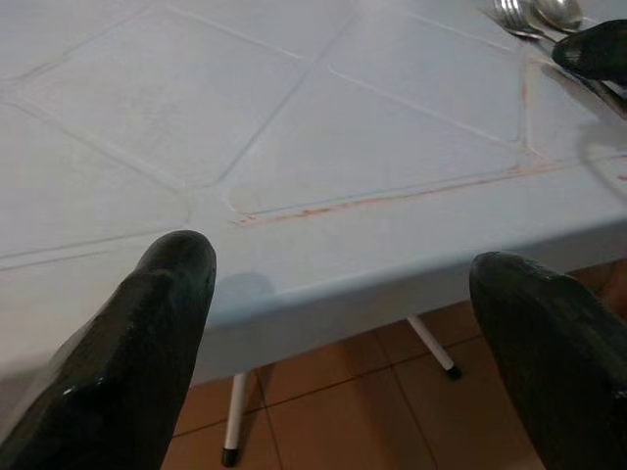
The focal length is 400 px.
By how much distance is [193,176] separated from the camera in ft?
0.510

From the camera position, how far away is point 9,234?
5.06 inches

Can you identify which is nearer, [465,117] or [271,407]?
[465,117]

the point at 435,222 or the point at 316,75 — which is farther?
the point at 316,75

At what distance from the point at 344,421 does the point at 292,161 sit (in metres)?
0.775

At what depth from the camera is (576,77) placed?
0.801 feet

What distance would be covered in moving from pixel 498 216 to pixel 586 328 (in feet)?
0.335

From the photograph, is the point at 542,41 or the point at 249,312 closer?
the point at 249,312

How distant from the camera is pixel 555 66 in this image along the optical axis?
253mm

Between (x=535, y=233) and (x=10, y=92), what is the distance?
9.18 inches

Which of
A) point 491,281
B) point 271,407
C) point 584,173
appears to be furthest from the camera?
point 271,407

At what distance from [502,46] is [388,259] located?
0.207 m

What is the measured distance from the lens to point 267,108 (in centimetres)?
19.0

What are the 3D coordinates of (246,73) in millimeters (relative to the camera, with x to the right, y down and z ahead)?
(-39, -84, 208)

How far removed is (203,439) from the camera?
2.571ft

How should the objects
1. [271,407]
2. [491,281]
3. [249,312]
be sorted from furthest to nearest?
1. [271,407]
2. [249,312]
3. [491,281]

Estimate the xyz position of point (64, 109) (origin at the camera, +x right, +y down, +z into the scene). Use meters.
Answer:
(-0.113, -0.055, 0.173)

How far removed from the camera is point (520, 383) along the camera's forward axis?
7.8 centimetres

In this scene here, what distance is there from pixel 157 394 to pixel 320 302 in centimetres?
6.9

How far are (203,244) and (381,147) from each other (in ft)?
0.356

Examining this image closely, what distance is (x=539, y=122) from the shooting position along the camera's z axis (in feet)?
0.682

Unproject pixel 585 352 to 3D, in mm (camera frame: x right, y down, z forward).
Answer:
(41, 18, 61)

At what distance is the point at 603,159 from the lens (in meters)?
0.193
